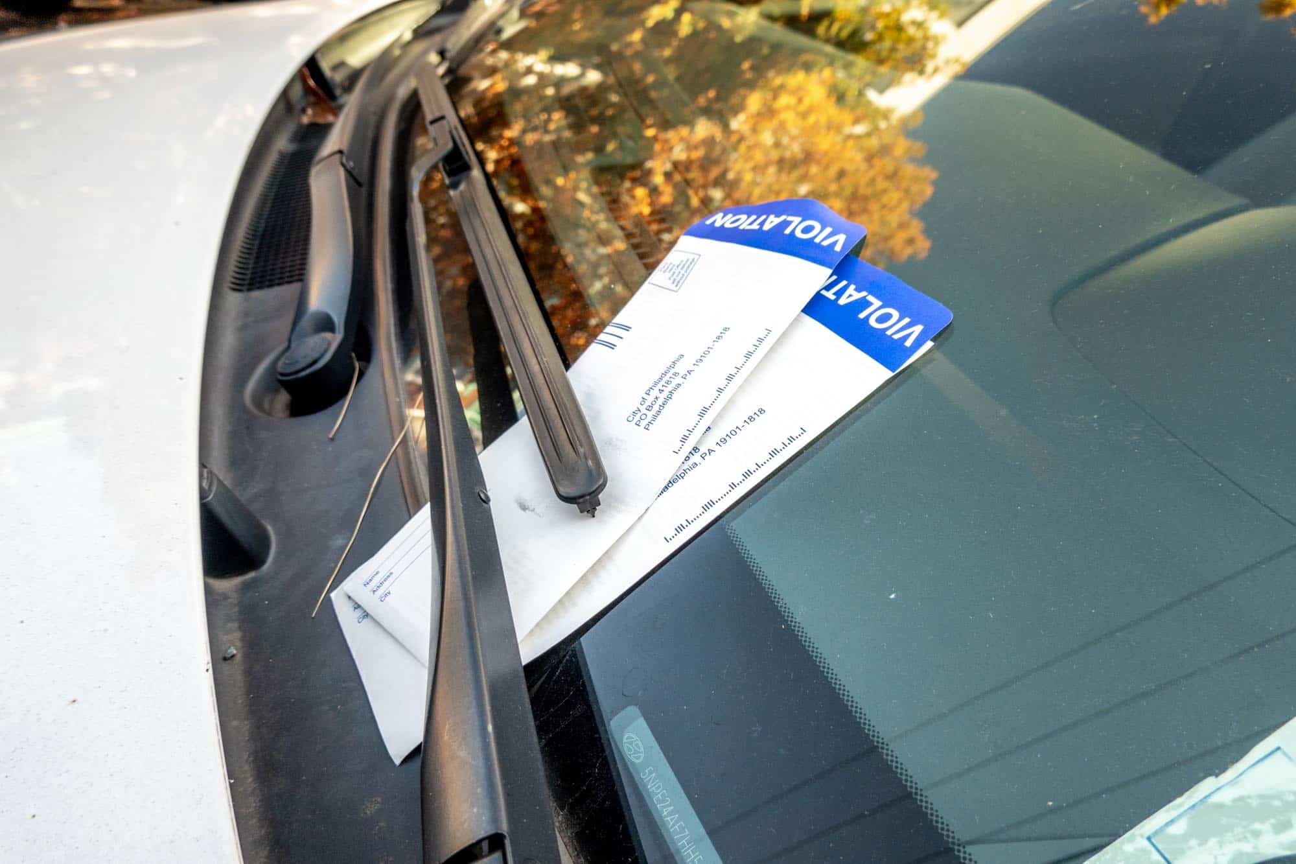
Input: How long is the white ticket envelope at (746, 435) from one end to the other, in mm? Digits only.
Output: 210
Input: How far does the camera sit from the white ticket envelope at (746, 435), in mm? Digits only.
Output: 264
